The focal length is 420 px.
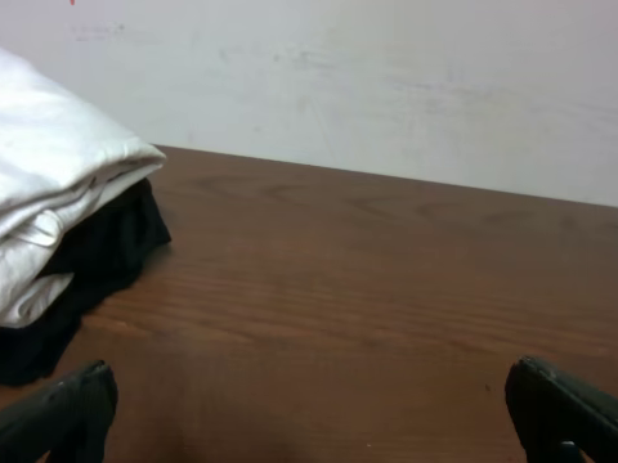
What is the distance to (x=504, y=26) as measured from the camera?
0.547 metres

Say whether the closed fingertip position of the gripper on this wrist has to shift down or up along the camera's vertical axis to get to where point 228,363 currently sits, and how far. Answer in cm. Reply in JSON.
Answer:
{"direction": "down", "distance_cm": 6.0}

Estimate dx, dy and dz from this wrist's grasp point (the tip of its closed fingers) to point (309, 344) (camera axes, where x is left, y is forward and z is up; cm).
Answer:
(0.0, 23.4, -5.5)

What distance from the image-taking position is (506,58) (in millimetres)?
568

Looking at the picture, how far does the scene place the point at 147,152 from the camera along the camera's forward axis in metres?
0.330

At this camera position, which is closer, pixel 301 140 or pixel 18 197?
pixel 18 197

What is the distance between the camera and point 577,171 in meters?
0.671

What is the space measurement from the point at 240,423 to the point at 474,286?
28.7 centimetres

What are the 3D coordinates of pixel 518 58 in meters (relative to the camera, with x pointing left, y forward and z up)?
(-0.289, 0.570, 0.239)

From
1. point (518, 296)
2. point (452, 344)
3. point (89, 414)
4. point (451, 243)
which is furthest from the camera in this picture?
point (451, 243)

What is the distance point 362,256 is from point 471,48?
0.338 metres

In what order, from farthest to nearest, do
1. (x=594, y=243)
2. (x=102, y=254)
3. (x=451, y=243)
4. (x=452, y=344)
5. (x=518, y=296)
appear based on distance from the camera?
1. (x=594, y=243)
2. (x=451, y=243)
3. (x=518, y=296)
4. (x=452, y=344)
5. (x=102, y=254)

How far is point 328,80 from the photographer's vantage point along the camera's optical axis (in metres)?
0.566

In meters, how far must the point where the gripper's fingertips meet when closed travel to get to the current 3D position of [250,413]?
0.196

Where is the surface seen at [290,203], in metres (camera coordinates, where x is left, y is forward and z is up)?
(0.023, 0.518, 0.034)

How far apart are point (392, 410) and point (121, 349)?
19.4 centimetres

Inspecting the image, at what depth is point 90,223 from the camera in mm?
290

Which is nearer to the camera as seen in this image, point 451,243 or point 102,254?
point 102,254

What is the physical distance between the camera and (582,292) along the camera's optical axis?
0.468 m

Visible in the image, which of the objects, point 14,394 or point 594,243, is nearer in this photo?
point 14,394

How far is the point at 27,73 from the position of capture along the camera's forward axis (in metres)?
0.315

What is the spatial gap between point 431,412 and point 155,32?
0.517m

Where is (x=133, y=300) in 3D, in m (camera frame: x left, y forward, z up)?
(0.140, 0.333, -0.055)

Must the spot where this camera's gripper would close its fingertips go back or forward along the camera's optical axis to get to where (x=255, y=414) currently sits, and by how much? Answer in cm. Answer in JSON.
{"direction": "forward", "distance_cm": 17.3}

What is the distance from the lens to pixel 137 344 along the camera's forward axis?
0.298 meters

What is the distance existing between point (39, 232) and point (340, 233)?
308 millimetres

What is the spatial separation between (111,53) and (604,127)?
0.716m
